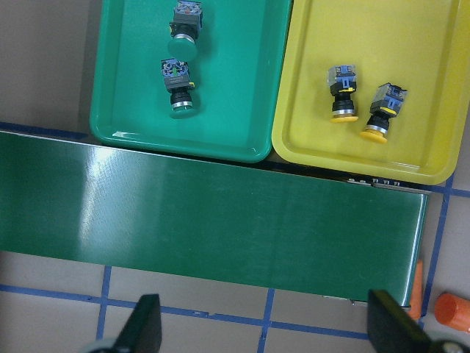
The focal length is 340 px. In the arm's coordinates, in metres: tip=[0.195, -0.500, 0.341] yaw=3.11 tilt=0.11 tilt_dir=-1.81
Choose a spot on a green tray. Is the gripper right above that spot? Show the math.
Green tray: at (236, 68)
Spot straight below the gripper: (242, 220)
Error right in the image ≈ -0.003 m
Error up in the image ≈ 0.213 m
Image right, in the arm's axes = (cos(yaw), sin(yaw)) = (cos(3.11), sin(3.11)) = (-1.000, 0.032)
Image up, in the arm's axes = (-sin(yaw), cos(yaw)) = (-0.032, -1.000)
Move = error right × image right + error up × image up = -0.003 × (-1.000, 0.032) + 0.213 × (-0.032, -1.000) = (-0.004, -0.213) m
New position = tip + move = (0.195, -0.500) + (-0.004, -0.213) = (0.191, -0.713) m
Distance to move = √((-0.004)² + (-0.213)²) = 0.213 m
Lined up (within 0.02 m)? 0.213 ≥ 0.02, so no
